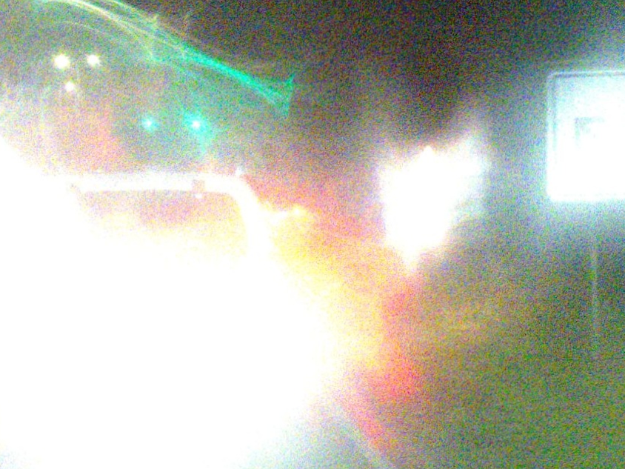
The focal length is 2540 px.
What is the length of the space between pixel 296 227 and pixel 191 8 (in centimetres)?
132

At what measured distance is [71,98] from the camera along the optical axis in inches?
544

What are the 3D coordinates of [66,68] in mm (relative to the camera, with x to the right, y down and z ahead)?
(-1336, -896, 13747)

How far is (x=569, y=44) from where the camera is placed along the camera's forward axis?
57.5 feet

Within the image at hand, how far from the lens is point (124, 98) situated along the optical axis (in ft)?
45.3

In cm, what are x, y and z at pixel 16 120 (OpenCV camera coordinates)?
(-161, -62, 1381)

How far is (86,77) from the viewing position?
13.8 meters

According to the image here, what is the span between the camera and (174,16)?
13.8 m

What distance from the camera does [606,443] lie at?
1538 cm

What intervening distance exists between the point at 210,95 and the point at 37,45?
983 millimetres

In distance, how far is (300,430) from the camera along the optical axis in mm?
13794

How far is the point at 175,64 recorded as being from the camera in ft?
45.3

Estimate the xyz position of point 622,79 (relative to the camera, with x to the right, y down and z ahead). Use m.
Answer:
(2.11, -1.05, 17.52)

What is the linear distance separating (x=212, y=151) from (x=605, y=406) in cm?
337

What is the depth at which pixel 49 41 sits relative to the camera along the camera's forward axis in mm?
13693
